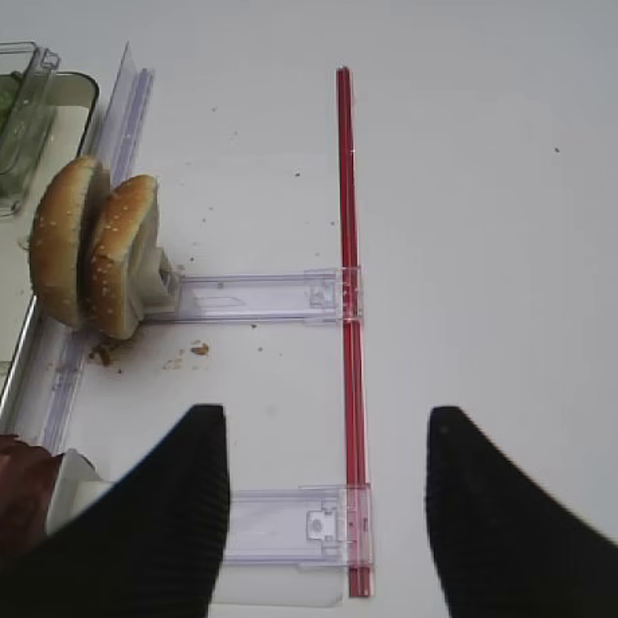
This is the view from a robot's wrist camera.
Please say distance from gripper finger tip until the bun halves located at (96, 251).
Around 23 centimeters, I'd say.
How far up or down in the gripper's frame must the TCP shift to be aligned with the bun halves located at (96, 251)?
You'd move 3 centimeters down.
